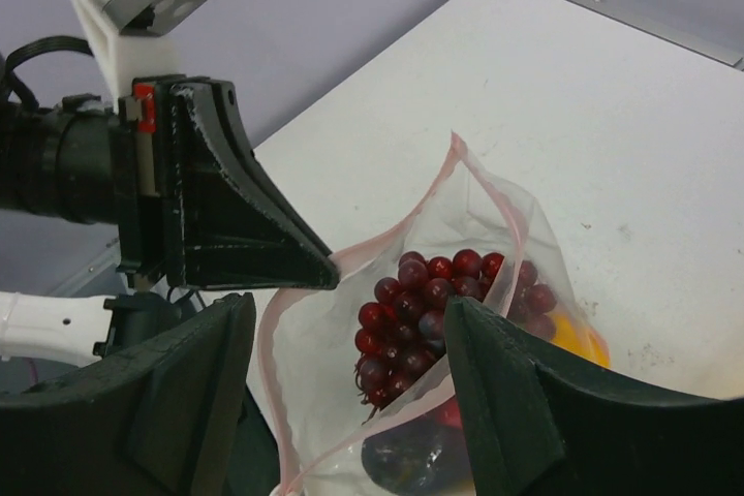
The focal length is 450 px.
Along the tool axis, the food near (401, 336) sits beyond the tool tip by 0.070 metres.
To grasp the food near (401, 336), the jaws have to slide right.
